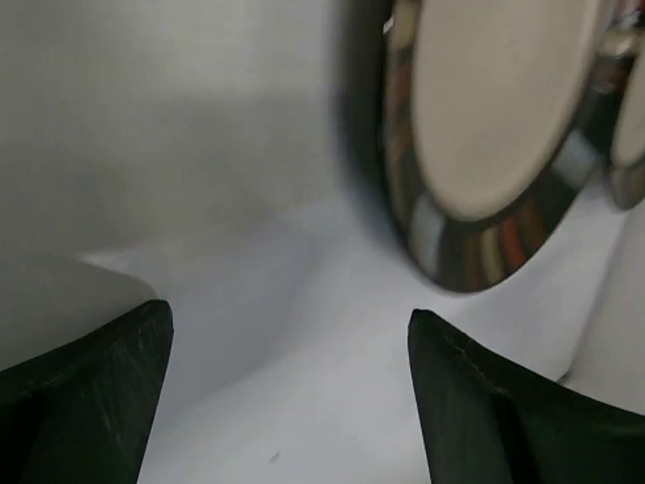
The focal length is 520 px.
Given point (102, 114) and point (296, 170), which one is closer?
point (102, 114)

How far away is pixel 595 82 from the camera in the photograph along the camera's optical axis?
0.285 m

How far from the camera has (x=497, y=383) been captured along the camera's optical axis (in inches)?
3.48

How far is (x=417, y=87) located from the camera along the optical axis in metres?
0.189

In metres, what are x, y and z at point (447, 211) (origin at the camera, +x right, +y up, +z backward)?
(0.055, 0.013, -0.229)

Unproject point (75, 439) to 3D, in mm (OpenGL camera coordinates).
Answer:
(-44, -35, -89)

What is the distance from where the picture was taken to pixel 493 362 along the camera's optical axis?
10.0 cm

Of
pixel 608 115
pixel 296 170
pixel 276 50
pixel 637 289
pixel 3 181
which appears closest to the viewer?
pixel 3 181

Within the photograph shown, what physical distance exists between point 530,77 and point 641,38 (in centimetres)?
8.9

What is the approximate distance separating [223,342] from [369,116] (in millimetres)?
95

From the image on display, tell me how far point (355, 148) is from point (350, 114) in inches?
0.53

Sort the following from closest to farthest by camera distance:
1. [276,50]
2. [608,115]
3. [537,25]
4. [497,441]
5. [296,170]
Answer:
[497,441] < [276,50] < [296,170] < [537,25] < [608,115]

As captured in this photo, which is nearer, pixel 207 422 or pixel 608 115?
pixel 207 422

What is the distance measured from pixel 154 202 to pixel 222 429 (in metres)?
0.096

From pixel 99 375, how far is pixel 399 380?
0.212 m

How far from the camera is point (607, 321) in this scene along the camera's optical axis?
55.9 centimetres

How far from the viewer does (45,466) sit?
0.079 meters

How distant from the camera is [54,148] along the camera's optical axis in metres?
0.113

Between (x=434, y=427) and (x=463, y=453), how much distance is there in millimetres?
22

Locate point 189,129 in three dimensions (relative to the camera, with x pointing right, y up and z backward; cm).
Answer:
(-3.5, 2.9, -13.6)

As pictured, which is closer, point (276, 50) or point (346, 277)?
point (276, 50)

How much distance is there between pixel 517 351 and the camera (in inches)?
17.01

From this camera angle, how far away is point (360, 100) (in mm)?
182
